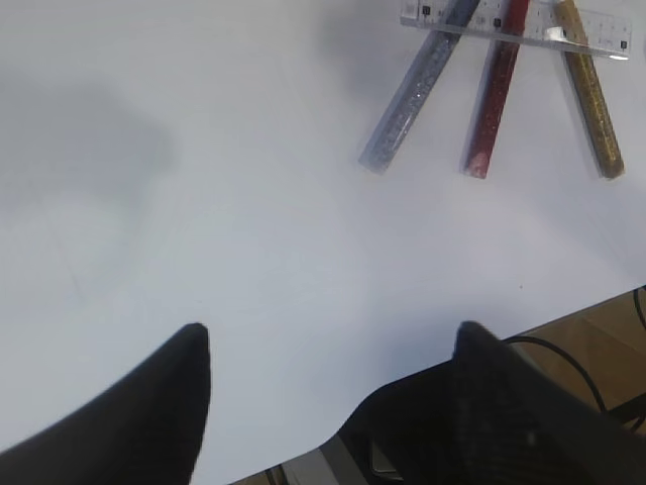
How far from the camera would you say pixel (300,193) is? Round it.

0.32m

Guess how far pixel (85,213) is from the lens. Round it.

0.29m

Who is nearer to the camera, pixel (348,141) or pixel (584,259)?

Pixel (348,141)

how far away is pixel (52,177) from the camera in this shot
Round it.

0.28m

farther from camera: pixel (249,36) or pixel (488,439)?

Pixel (249,36)

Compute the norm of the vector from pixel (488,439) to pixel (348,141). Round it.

0.24m

